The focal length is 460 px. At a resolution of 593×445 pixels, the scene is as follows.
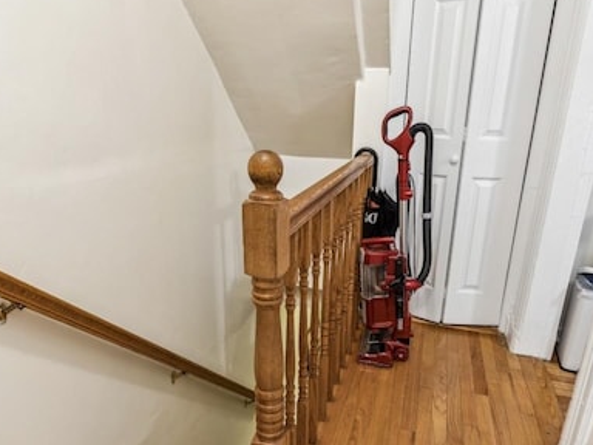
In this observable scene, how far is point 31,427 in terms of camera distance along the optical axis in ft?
4.68

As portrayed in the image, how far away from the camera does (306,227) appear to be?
1254mm

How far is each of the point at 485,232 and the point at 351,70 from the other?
42.1 inches

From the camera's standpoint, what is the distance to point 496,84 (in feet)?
7.18

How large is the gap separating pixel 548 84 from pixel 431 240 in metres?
0.87

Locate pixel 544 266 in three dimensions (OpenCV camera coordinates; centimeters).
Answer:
(113, 21, 209)

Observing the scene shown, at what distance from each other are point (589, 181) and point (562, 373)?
888mm

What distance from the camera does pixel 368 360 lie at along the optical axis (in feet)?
6.93

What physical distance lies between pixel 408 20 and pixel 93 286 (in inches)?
72.5

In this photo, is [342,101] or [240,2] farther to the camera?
[342,101]

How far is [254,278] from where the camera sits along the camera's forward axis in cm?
104

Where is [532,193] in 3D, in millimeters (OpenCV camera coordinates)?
(1129, -130, 2222)

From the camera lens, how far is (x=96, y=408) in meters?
1.73

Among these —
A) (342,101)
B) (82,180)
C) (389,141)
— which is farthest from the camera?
(342,101)

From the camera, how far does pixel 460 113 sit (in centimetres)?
228

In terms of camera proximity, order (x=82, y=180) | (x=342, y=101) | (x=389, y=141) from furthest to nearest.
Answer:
(x=342, y=101)
(x=389, y=141)
(x=82, y=180)

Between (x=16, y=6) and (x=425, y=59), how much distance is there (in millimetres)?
1705

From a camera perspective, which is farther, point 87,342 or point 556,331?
point 556,331

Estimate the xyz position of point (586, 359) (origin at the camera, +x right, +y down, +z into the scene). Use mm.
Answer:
(833, 396, 1296)

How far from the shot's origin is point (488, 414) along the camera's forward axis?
181cm

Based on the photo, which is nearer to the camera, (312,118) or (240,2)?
(240,2)

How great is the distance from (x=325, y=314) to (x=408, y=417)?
2.00ft

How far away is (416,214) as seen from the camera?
8.12 feet
